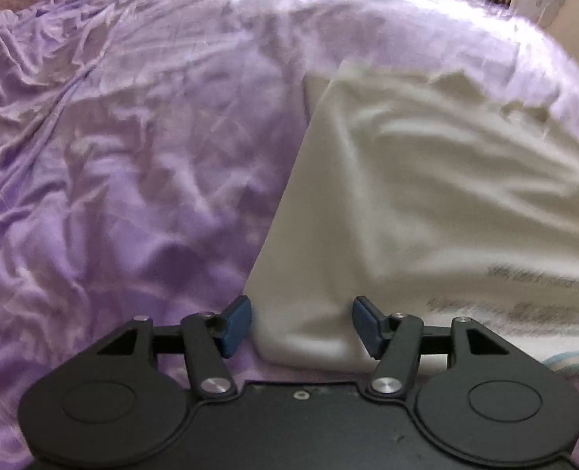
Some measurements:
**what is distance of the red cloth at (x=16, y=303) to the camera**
not in this picture

**what is distance of the small cream-white shirt at (x=432, y=195) to the camera**
182 millimetres

**Please determine how far apart the spot at pixel (x=243, y=374) and the spot at pixel (x=529, y=139) are.**
337 millimetres

